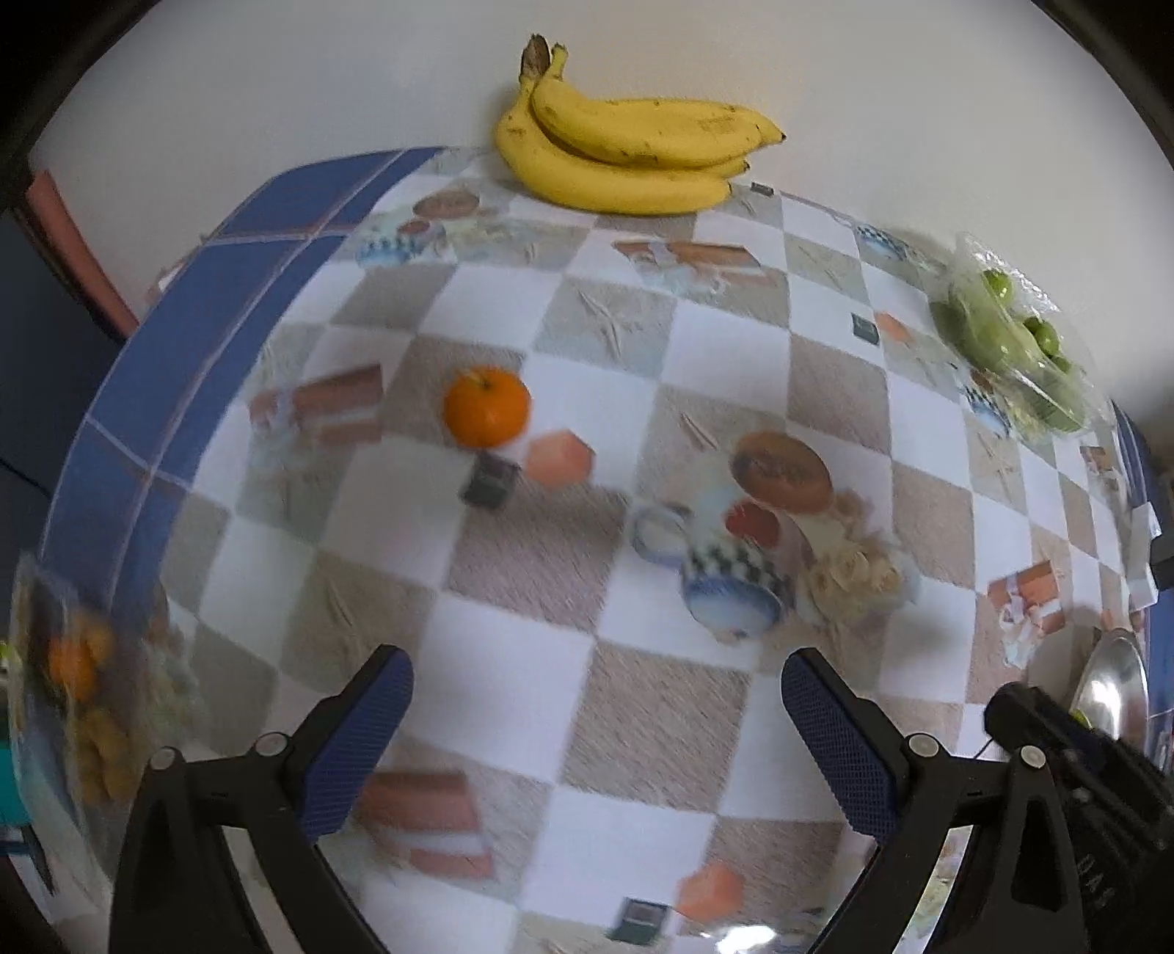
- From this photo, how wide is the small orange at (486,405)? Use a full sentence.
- The real width of the small orange at (486,405) is roughly 3.7 centimetres.
